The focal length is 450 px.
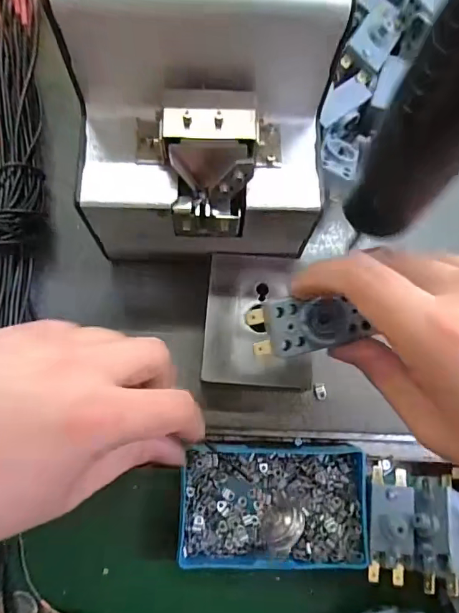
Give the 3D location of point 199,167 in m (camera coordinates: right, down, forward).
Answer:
(-0.015, -0.072, 0.231)

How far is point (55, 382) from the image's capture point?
0.558ft

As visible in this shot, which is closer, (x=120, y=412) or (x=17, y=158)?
(x=120, y=412)

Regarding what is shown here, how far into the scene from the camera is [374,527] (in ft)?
0.90

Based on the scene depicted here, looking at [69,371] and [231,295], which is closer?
[69,371]

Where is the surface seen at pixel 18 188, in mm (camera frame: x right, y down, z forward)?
(-136, -76, 287)

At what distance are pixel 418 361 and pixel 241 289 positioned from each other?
0.449 ft

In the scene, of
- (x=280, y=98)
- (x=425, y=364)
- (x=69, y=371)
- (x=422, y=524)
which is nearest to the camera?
(x=425, y=364)

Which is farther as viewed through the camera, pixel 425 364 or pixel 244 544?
pixel 244 544

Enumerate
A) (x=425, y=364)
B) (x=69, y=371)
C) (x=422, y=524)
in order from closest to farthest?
(x=425, y=364) → (x=69, y=371) → (x=422, y=524)

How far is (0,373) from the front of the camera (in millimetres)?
172

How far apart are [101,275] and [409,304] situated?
20.6 centimetres

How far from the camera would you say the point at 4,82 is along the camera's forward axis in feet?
1.00

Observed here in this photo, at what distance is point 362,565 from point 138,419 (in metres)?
0.19

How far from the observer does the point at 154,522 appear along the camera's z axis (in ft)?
0.97

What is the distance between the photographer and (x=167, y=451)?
217 mm

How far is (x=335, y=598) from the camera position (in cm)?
28.9

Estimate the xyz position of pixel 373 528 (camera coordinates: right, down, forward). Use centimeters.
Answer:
(8.9, 13.6, 27.4)

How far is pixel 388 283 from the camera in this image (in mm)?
159

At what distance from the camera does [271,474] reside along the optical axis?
0.959 feet

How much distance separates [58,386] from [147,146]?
0.435 feet

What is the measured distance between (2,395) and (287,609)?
244 mm
